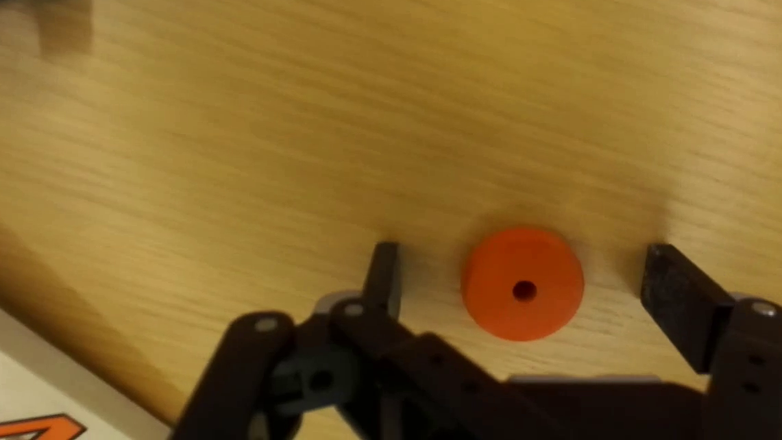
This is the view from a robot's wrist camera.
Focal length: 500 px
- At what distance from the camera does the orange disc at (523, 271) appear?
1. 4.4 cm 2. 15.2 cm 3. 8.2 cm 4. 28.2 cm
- 2. 15.2 cm
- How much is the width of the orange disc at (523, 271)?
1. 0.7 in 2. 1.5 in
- 2. 1.5 in
